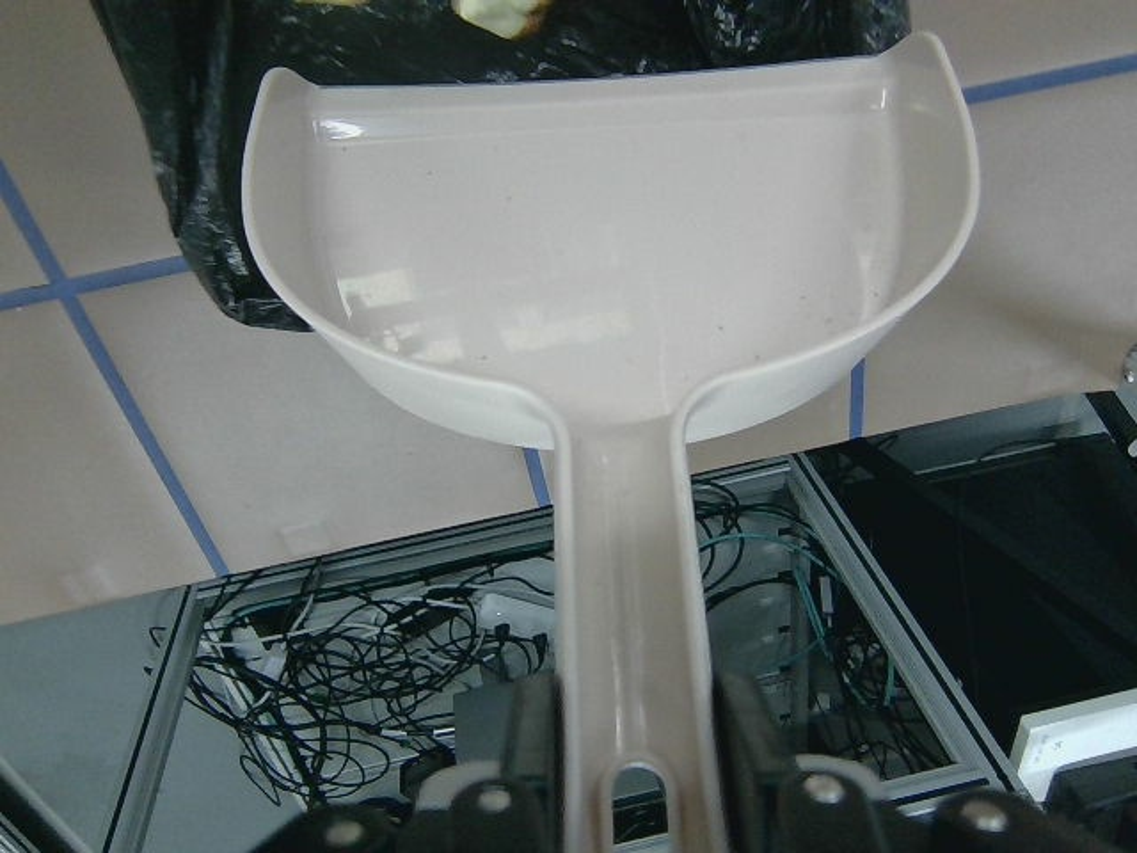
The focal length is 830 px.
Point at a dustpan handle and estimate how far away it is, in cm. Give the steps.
Location: (633, 649)
Endpoints: (558, 640), (705, 635)
Span in pixels = sqrt((705 - 558)^2 + (640 - 635)^2) = 147 px
True span ≈ 2.8 cm
Depth = focal length * true span / span in pixels = 830 * 2.8 / 147 = 15.8 cm
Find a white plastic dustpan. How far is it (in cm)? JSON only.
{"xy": [610, 274], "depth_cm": 26.0}
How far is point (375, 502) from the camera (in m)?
0.589
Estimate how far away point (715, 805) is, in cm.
13.4
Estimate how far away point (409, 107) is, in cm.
27.6
